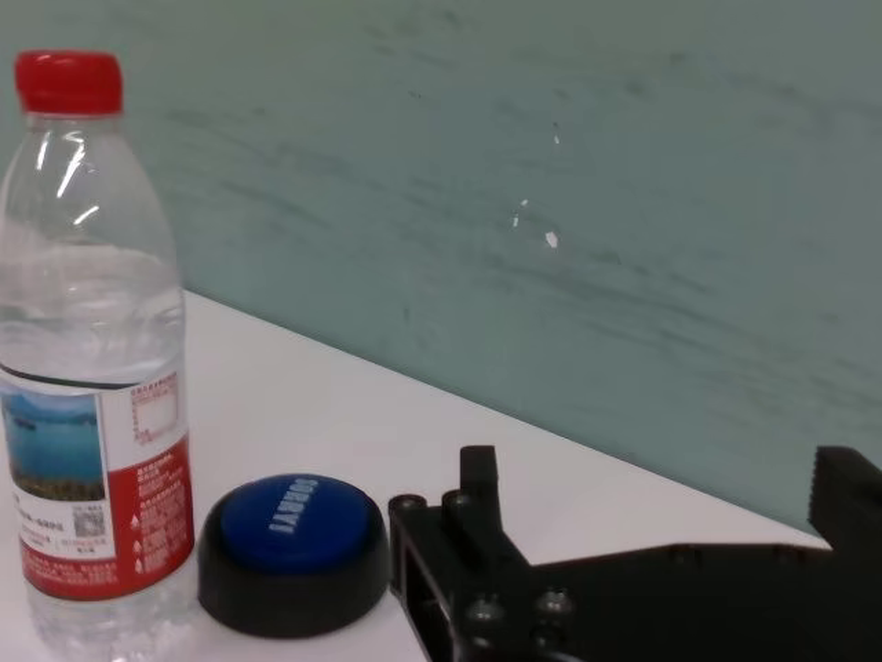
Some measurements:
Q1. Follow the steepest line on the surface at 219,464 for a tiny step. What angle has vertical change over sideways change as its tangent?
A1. 0°

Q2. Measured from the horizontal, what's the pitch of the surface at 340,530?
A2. 14°

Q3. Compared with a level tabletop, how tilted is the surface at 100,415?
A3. 88°

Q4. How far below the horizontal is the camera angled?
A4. 22°

